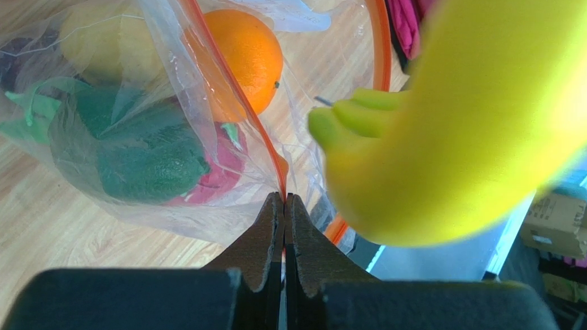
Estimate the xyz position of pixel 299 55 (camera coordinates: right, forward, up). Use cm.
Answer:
(0.7, 42.4, 12.8)

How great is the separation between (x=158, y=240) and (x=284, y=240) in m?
0.283

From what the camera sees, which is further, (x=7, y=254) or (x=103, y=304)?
(x=7, y=254)

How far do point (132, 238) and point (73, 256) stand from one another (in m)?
0.049

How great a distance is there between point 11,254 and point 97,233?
61mm

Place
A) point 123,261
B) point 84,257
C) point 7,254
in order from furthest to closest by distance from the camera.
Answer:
point 123,261 → point 84,257 → point 7,254

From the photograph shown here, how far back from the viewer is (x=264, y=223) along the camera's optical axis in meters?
0.109

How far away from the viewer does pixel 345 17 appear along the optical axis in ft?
1.518

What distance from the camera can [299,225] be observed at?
0.107 m

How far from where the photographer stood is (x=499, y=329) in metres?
0.031

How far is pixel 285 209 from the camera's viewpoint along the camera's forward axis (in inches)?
4.97

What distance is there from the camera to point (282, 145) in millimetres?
428

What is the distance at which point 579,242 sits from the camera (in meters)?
2.876

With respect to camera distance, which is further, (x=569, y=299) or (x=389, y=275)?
(x=569, y=299)

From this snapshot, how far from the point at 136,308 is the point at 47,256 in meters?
0.324

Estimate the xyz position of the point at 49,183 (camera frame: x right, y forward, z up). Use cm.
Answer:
(-19.2, 28.4, -1.4)

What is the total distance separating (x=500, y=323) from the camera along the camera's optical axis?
3.1 cm

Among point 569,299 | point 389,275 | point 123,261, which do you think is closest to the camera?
point 123,261

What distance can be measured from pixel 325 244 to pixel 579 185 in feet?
11.821

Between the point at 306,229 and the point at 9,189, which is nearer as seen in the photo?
the point at 306,229

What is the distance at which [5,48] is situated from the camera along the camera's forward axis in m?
0.248

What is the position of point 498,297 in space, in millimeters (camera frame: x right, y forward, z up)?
(18, 33, -12)
